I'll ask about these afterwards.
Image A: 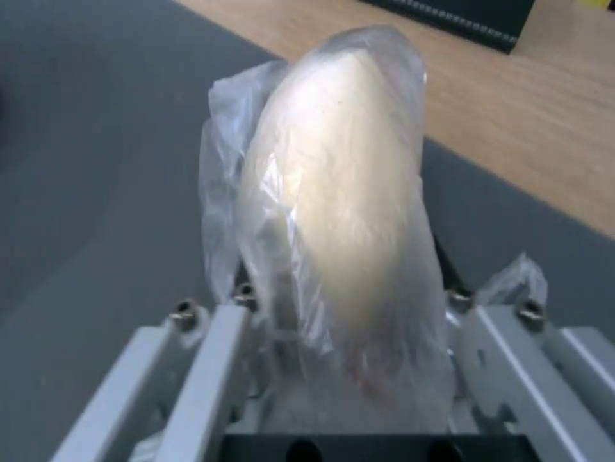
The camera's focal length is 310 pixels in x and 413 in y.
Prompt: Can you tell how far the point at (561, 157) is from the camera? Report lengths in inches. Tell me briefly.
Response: 6.8 in, roughly.

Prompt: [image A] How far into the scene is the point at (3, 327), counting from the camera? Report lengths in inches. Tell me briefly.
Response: The camera is 4.4 in from the point at (3, 327).

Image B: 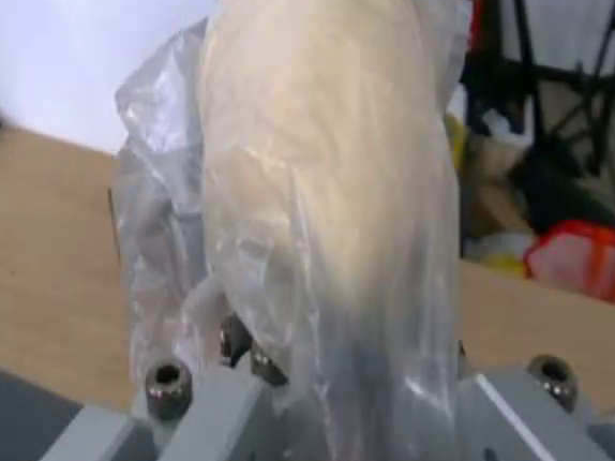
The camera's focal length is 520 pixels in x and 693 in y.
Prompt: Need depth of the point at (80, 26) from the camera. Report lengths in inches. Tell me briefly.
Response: About 22.3 in from the camera.

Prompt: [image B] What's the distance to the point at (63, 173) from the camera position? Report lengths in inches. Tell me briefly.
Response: About 24.0 in from the camera.

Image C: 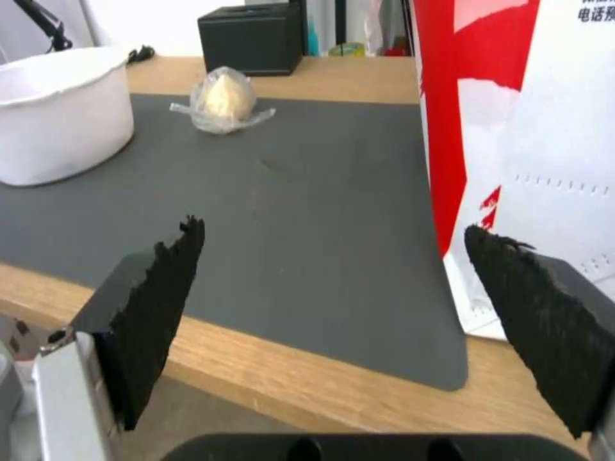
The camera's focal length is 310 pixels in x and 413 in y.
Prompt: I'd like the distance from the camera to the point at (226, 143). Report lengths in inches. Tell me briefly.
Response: The depth is 19.2 in.

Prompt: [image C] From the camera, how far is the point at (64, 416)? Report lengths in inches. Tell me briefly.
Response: Looks like 2.3 in.

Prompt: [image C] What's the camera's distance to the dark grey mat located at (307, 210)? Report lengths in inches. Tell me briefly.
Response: Close to 13.7 in.

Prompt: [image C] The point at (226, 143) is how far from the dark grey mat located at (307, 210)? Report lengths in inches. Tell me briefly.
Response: I'd say 8.2 in.

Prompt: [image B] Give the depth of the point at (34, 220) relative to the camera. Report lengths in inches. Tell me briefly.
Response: The depth is 21.8 in.

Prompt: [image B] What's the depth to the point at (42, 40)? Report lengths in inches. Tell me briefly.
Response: 23.2 in.

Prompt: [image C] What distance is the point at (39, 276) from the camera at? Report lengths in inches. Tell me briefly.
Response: 12.8 in.

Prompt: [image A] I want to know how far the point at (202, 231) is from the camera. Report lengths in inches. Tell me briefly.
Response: 5.2 in, roughly.

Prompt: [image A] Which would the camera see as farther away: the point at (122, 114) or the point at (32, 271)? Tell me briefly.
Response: The point at (122, 114) is further.

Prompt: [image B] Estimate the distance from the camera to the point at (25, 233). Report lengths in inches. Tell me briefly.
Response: Maybe 21.2 in.

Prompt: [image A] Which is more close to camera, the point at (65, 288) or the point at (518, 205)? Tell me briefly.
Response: The point at (65, 288) is closest.

